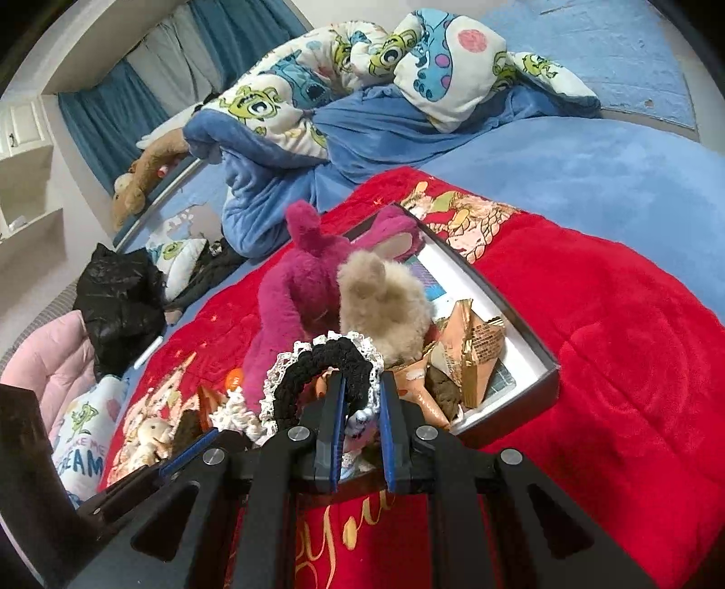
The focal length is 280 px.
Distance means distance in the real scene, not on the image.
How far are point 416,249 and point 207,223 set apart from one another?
1205mm

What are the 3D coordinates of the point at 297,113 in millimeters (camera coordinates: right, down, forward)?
(-187, -568, 662)

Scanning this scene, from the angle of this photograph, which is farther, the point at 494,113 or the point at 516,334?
the point at 494,113

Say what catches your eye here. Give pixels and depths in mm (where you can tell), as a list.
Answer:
- black lace scrunchie [326, 358]
- tan plush [385, 299]: 175 mm
- black bag [120, 303]: 780 mm

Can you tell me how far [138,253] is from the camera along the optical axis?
40.28 inches

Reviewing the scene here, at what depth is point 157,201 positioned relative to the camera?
0.99 m

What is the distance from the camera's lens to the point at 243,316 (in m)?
0.50

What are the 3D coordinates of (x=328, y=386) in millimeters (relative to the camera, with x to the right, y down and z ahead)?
(-13, 31, 106)

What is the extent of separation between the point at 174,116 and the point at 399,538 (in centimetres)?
196.9

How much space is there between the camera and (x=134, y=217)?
994 millimetres

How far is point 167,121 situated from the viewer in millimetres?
1098

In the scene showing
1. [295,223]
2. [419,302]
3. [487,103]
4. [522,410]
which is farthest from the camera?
[487,103]

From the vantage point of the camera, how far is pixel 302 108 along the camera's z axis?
0.69 meters

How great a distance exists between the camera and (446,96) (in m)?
0.54

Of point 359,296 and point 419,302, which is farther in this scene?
point 419,302

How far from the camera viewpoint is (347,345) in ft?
0.42

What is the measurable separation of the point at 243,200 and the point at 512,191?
70.2 centimetres

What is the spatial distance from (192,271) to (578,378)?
131.9 cm
